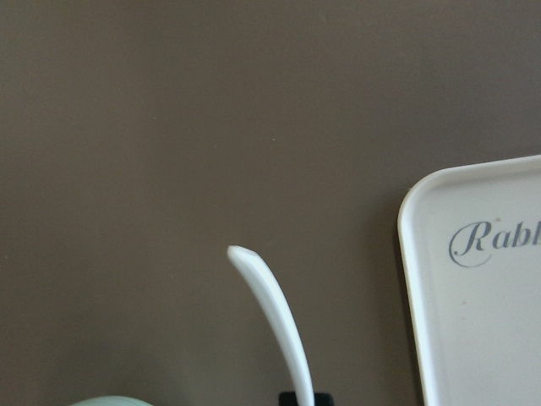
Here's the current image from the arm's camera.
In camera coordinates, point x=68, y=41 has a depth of 12.3 in.
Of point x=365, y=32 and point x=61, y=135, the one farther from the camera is point x=61, y=135.
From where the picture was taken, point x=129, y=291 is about 11.9 in away.
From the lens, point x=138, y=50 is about 11.7 in away.
